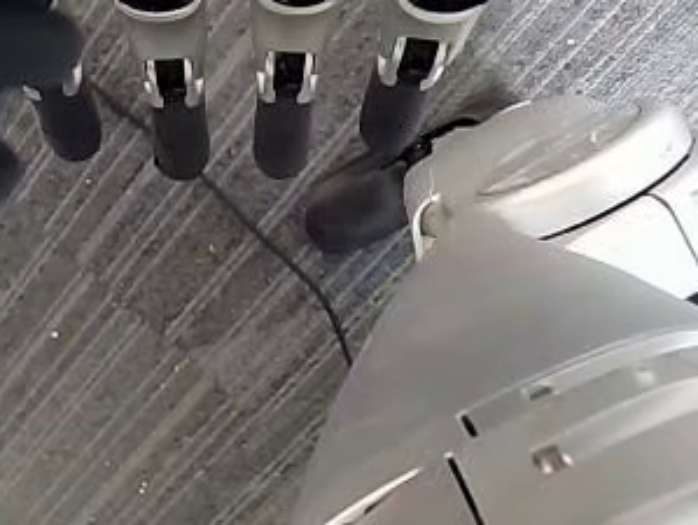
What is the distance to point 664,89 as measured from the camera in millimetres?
565

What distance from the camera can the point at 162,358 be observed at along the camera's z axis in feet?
2.09

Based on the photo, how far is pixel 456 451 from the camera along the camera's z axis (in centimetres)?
13.6

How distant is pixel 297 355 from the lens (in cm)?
63.1

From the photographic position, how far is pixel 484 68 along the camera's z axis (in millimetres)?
561

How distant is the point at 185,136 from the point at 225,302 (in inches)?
14.39

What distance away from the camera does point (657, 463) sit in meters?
0.11

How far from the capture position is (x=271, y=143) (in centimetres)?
21.9

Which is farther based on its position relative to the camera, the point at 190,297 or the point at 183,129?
the point at 190,297

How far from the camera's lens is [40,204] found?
0.60 meters

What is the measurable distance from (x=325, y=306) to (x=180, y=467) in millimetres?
212

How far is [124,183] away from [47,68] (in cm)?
55.0

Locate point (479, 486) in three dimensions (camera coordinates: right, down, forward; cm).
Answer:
(2.0, 3.5, 12.2)

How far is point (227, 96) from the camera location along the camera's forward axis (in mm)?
573

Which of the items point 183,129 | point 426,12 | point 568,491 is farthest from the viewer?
point 183,129

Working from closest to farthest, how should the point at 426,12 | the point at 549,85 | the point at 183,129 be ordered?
the point at 426,12 → the point at 183,129 → the point at 549,85

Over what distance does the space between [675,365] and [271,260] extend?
0.49 m

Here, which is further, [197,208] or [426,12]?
[197,208]

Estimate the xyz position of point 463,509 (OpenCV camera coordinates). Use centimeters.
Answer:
(1.7, 3.8, 12.0)

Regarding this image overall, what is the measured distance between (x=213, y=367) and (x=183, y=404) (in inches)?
1.92

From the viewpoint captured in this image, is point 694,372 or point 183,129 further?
point 183,129

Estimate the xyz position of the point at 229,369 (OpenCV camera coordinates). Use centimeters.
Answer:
(-10.4, 9.5, 63.8)

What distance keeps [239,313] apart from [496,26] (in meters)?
0.30
